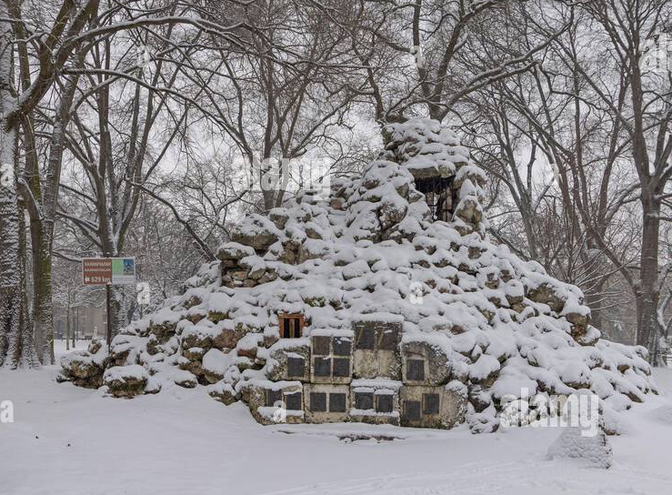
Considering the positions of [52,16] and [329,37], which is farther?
[52,16]

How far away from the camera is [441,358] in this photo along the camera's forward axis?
11.4 metres

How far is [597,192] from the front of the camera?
102ft

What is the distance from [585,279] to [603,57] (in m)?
7.44

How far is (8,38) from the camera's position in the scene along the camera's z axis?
14193mm

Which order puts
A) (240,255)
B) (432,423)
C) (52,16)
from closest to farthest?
(432,423)
(240,255)
(52,16)

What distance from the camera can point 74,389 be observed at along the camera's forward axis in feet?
44.2

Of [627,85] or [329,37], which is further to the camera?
[627,85]

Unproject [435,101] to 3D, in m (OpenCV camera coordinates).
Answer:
(2.62, -3.89, 21.59)

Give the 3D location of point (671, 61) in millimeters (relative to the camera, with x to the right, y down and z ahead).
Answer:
(10271, -5726, 25359)

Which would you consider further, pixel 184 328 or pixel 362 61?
pixel 362 61

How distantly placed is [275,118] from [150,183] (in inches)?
239

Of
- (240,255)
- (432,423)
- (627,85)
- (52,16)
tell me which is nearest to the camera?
(432,423)

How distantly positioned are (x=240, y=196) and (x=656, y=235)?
13128 millimetres

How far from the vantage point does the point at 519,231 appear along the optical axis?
35.8m

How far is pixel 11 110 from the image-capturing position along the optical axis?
14.0m

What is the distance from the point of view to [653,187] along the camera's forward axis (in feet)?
84.3

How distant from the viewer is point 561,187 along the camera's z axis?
26.6 metres

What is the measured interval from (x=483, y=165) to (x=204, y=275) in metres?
14.2

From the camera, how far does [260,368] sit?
40.1 ft

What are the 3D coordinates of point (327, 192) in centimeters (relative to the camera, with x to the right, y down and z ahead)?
(-16, -104, 1515)

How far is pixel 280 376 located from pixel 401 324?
75.4 inches

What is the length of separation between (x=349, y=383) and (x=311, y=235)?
123 inches
